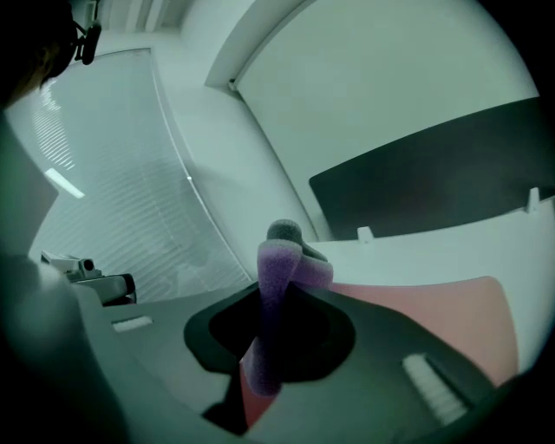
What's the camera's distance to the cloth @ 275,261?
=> Depth: 8.5 centimetres.
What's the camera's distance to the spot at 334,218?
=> Depth: 40.9 centimetres.
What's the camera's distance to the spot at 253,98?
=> Depth: 55.6 centimetres.
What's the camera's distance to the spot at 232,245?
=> Depth: 48.9 centimetres.
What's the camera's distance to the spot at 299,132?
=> Depth: 52.4 centimetres.
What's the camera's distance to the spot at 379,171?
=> Depth: 26.2 centimetres.
